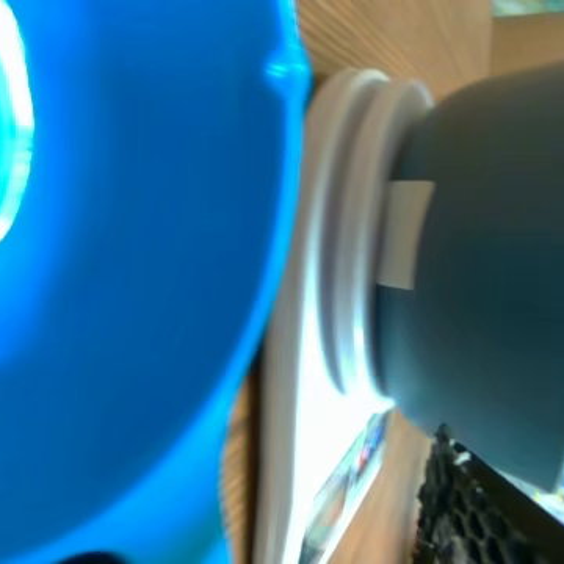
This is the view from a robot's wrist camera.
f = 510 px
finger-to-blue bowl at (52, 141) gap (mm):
77
